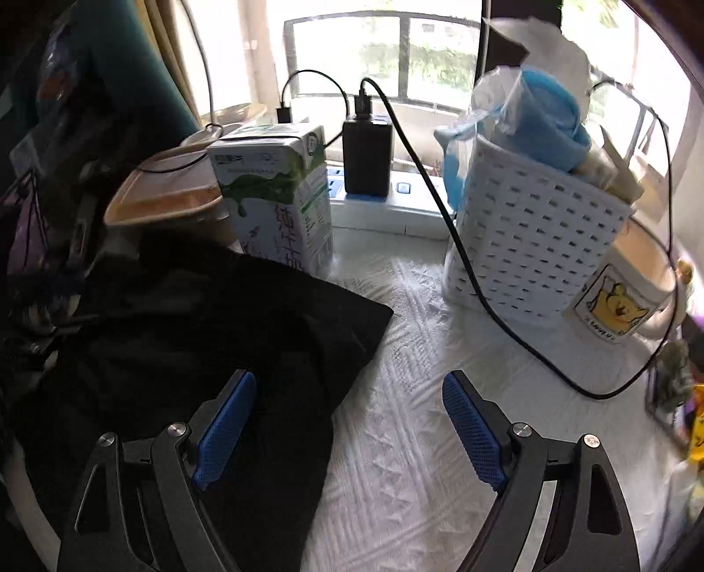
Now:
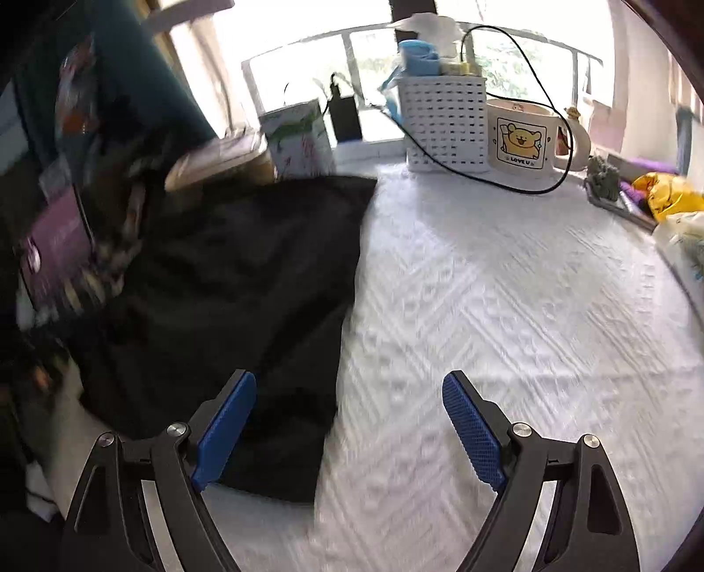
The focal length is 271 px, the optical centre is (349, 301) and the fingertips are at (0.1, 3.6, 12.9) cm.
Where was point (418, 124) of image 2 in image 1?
[488, 243]
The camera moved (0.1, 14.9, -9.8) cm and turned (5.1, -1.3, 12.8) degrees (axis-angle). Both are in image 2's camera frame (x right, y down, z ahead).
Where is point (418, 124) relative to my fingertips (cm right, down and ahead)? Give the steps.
Match in image 1: (488, 243)
Lens distortion: too large to triangulate
Depth by eye ≈ 23.5 cm
Right of the camera ≈ 7.3 cm
Down from the camera ≈ -18.7 cm
From the fingertips = (right, down, depth) − fingertips = (7.3, -18.7, 23.5) − (0.1, 3.6, 12.9) = (7.2, -22.3, 10.6) cm
Is that point where the fingertips would close? no
